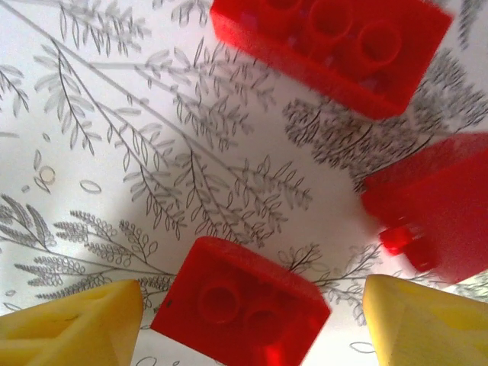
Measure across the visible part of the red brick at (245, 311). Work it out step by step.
True span: about 4.6 cm
Endpoints: (176, 277), (311, 345)
Span in the image = sqrt((311 - 176)^2 + (345 - 277)^2) = 151 px
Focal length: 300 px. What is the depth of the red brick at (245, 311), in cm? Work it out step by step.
Depth = focal length * true span / span in the image = 300 * 4.6 / 151 = 9.1 cm
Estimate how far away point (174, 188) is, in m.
0.110
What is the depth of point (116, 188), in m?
0.110
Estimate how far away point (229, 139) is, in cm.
10.9
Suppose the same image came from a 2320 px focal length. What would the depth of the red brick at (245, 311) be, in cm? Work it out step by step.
Depth = focal length * true span / span in the image = 2320 * 4.6 / 151 = 70.7 cm
